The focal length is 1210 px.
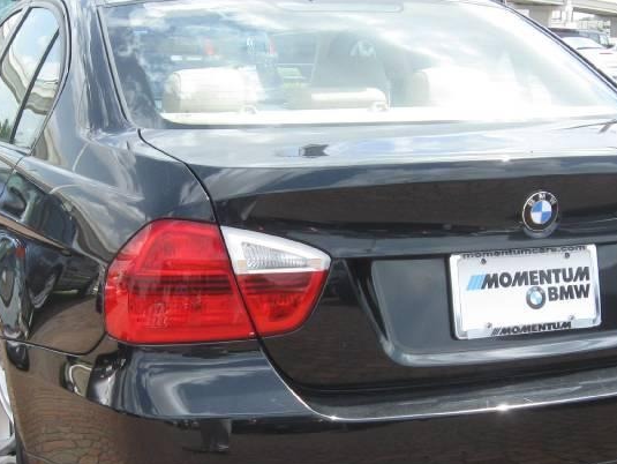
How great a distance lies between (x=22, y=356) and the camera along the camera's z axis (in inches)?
118

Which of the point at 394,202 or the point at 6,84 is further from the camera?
the point at 6,84

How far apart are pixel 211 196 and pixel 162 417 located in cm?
48

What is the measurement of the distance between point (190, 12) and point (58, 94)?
51 cm

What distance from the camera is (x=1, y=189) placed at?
3502 mm

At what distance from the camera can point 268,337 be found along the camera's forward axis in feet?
8.38

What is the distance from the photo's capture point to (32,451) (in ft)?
9.66

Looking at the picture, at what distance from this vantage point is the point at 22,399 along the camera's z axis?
9.85ft

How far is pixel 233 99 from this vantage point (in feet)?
10.8

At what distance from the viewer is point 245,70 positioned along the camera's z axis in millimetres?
3405

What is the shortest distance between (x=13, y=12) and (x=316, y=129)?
2043 millimetres

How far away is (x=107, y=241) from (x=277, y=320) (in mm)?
446

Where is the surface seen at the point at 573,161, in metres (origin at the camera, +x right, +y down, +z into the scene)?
(0.60, -0.16, 2.78)

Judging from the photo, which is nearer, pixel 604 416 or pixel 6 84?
pixel 604 416

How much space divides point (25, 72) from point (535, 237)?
1958mm

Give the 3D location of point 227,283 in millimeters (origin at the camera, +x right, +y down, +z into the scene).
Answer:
(-170, 108, 2536)

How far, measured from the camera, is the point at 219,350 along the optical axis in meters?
2.55

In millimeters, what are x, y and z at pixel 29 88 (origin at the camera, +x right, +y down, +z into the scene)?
(-874, -449, 3781)

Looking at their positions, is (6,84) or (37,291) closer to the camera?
(37,291)

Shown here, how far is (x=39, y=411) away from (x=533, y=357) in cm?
118

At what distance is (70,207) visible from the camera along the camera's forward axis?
2.93 metres
